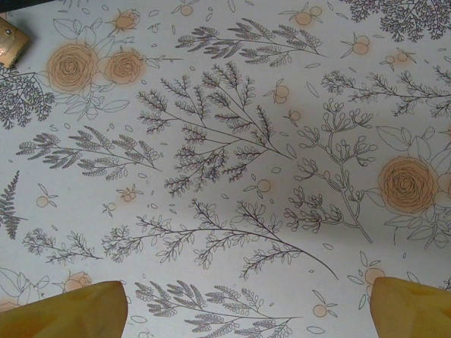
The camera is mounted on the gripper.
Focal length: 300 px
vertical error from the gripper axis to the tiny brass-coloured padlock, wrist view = up by 0.074 m
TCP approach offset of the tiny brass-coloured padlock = 0.171 m
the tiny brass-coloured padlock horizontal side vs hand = left
